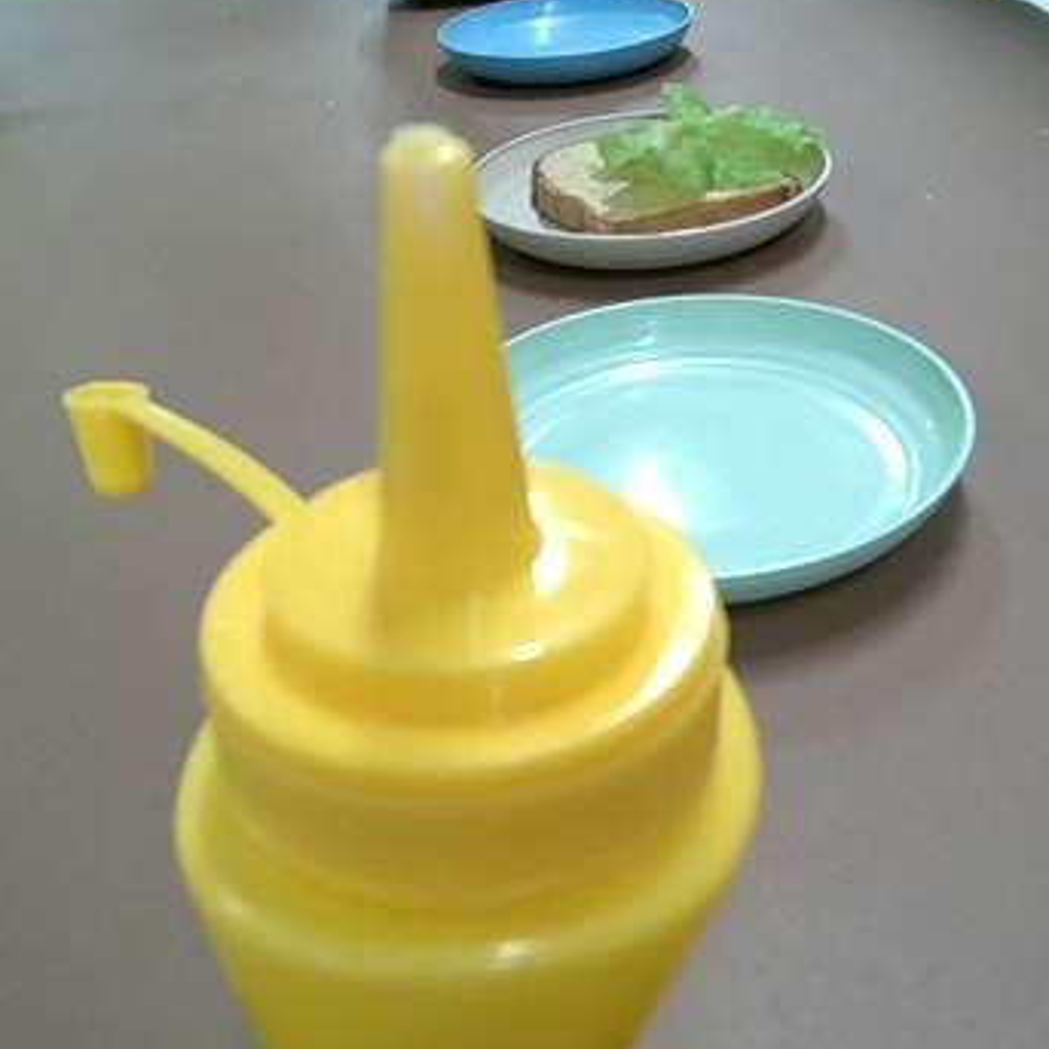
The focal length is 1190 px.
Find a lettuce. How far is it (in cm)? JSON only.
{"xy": [707, 148], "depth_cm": 61.4}
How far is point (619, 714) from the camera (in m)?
0.08
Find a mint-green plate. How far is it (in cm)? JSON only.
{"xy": [787, 429], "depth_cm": 45.6}
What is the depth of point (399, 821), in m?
0.08
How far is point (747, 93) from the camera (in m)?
0.82
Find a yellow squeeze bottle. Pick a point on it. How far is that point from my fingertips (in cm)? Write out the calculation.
Where the fingertips would meet: pixel (537, 1026), depth ~ 16.4 cm
Yellow squeeze bottle: pixel (469, 787), depth ~ 7.6 cm
Forward = object depth - fingertip depth = 7.6 - 16.4 = -8.8 cm
Right of the fingertips ~ 0.1 cm
Down from the fingertips ~ -4.7 cm
Straight-line distance = sqrt(forward**2 + right**2 + down**2) = sqrt((-8.8)**2 + 0.1**2 + (-4.7)**2) = 10.0 cm
